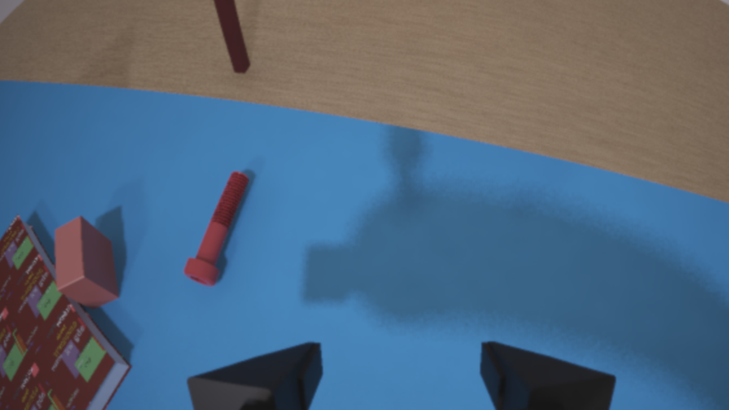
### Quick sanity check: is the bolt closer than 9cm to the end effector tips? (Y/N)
N

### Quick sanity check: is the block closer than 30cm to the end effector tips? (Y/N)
Y

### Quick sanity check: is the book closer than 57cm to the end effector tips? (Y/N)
Y

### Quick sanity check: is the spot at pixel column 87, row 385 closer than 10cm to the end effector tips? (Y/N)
N

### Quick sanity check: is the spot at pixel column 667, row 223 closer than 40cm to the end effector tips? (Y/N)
Y

